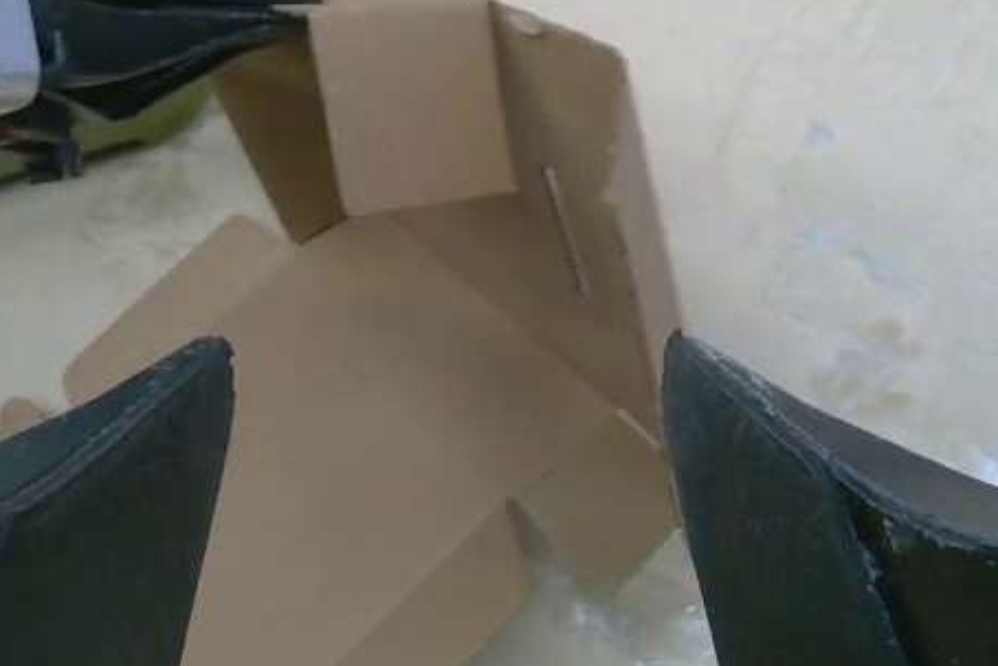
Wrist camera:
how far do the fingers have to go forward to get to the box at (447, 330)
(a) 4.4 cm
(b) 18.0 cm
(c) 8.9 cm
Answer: b
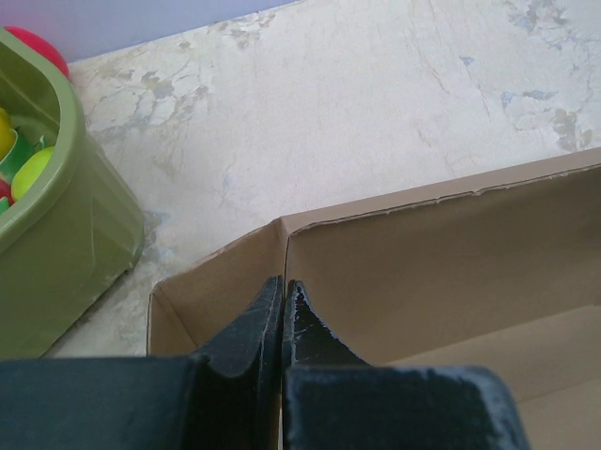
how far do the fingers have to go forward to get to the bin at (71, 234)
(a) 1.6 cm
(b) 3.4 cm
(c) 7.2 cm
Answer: c
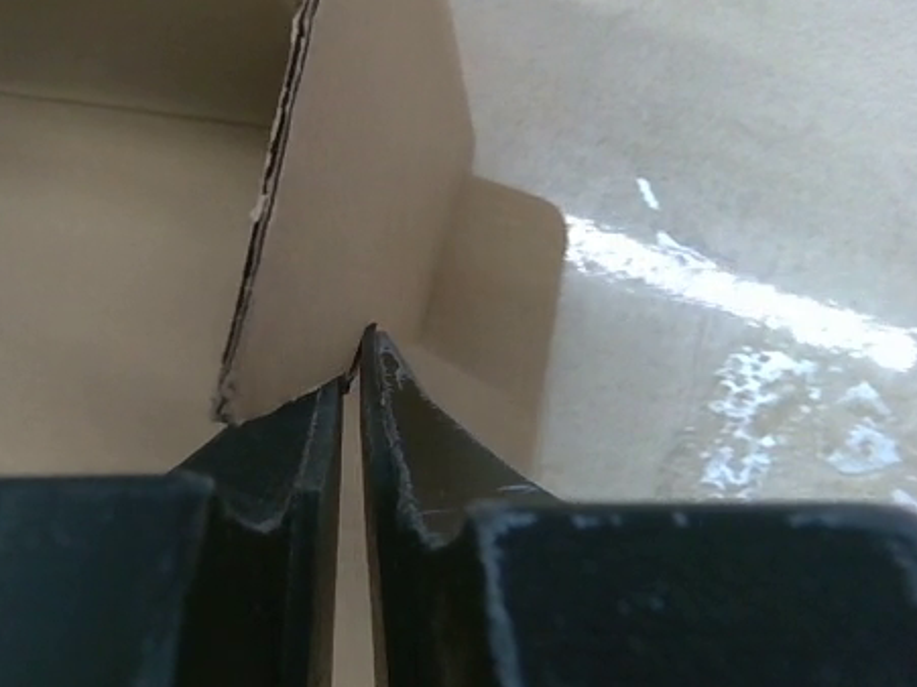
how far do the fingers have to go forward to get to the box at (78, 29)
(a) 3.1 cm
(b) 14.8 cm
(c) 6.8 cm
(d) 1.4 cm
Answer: b
